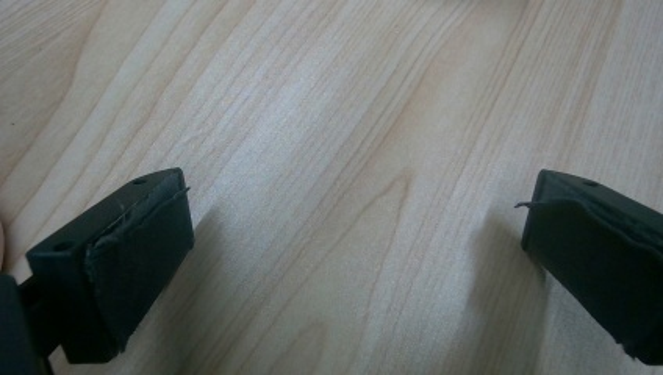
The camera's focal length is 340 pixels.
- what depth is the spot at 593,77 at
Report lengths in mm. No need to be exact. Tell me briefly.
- Depth: 120 millimeters.
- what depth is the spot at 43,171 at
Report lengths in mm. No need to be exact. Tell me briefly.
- Depth: 104 millimeters.
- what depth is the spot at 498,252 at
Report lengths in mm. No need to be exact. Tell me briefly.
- Depth: 96 millimeters.
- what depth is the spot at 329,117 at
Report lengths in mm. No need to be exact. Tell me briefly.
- Depth: 112 millimeters.
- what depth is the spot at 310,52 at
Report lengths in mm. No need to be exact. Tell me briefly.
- Depth: 123 millimeters.
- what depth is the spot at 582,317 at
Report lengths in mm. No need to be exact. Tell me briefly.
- Depth: 90 millimeters.
